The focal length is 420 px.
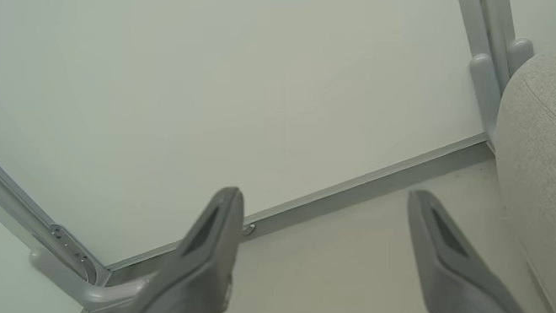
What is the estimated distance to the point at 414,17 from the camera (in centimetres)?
65.7

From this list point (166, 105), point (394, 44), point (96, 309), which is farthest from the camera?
point (96, 309)

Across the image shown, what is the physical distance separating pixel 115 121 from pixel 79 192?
8.06 inches

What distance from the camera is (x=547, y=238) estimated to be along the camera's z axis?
1.134 feet

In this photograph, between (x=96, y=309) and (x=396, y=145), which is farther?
(x=96, y=309)

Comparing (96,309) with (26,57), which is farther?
(96,309)

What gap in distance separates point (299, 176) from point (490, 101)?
0.380m

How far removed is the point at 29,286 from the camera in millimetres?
799

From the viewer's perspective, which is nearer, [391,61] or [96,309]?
[391,61]

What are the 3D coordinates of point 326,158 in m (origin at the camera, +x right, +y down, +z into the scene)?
(0.096, 0.004, 0.806)

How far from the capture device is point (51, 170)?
0.869 metres

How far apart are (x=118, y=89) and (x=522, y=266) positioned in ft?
2.386

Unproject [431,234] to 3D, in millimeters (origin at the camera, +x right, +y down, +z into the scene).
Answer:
(35, 18, 92)

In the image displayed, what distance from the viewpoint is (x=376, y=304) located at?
2.133ft

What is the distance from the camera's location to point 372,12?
25.95 inches

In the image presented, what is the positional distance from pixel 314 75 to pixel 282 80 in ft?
0.187

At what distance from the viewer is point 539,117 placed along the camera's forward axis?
1.184 feet

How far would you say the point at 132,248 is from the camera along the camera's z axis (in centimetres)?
97.1

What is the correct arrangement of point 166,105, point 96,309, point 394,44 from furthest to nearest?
point 96,309
point 166,105
point 394,44

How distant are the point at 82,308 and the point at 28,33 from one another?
550mm

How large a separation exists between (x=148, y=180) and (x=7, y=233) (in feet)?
0.884

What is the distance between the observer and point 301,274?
0.784 metres

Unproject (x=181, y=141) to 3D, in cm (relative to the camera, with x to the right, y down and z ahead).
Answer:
(-18.3, -2.8, 81.0)
